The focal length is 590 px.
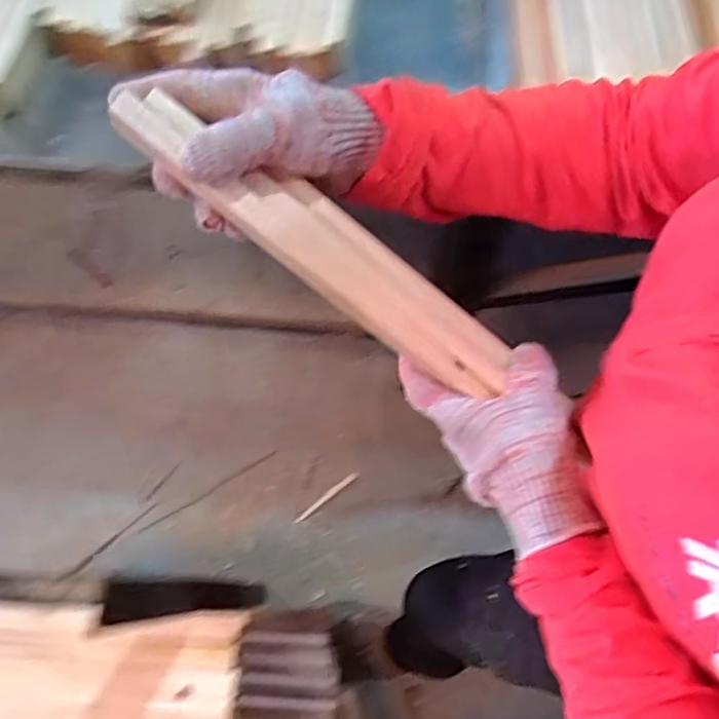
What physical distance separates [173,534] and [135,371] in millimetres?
357

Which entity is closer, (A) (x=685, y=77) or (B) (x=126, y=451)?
(A) (x=685, y=77)

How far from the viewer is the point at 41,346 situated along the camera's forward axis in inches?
53.47

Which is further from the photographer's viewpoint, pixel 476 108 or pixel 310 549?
pixel 310 549

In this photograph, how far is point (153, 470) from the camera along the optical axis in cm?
124.8

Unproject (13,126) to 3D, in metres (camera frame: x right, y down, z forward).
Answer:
(-0.408, -0.275, 0.700)

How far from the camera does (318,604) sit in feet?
3.76

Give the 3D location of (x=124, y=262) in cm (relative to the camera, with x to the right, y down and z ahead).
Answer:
(-57.7, -23.9, 145.6)

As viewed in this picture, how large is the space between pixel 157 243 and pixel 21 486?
607 mm

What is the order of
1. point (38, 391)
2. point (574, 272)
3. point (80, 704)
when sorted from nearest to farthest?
point (80, 704)
point (574, 272)
point (38, 391)

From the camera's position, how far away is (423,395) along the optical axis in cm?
40.2

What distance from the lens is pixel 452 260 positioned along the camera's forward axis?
802mm

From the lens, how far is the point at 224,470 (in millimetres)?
1269

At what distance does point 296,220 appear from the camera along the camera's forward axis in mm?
346

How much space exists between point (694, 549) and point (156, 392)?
1210 mm

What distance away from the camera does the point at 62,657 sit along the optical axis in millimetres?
674

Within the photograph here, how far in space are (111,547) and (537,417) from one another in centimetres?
106.4

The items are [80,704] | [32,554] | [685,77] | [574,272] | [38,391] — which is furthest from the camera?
[38,391]

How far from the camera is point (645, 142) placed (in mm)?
359

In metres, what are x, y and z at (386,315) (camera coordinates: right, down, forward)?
(0.017, -0.028, 0.376)

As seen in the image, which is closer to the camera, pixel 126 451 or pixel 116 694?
pixel 116 694

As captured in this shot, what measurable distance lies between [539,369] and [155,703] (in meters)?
0.58

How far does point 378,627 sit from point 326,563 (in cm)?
16.2
